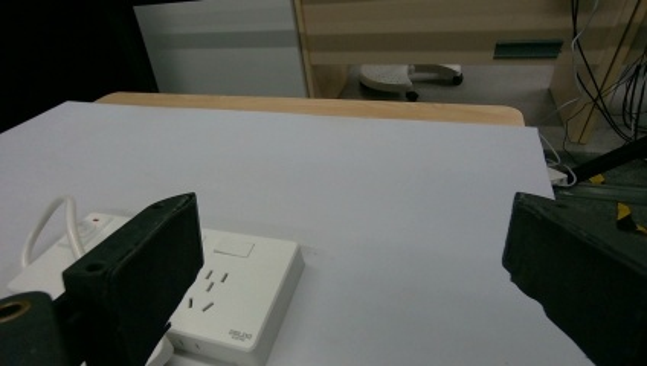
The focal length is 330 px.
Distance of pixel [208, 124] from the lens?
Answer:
49.3 cm
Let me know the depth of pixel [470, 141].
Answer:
37.7 cm
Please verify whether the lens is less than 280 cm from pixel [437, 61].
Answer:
Yes
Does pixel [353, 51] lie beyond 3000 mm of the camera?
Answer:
No
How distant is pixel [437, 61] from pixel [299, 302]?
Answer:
138.5 cm
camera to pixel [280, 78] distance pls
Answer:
157.7 cm
